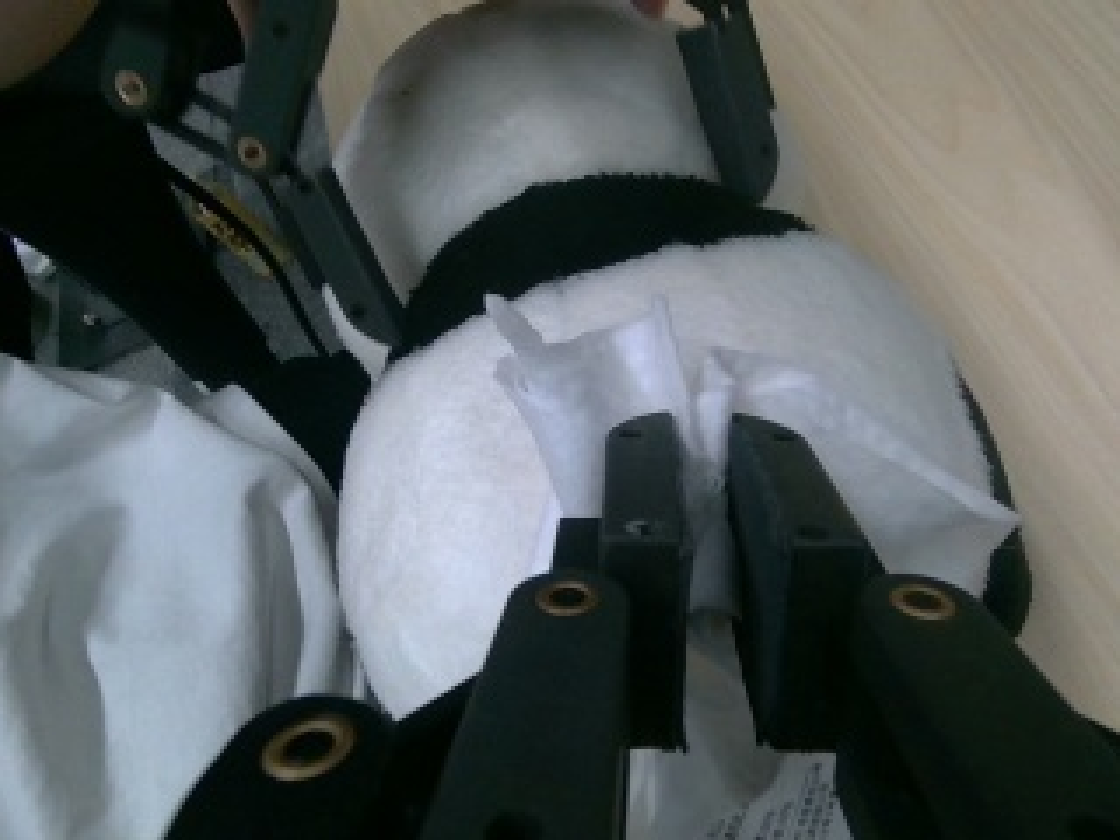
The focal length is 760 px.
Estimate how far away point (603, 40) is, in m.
0.185
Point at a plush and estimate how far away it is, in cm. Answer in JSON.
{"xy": [621, 295], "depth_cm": 14.4}
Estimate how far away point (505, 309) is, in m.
0.129
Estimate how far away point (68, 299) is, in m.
1.282
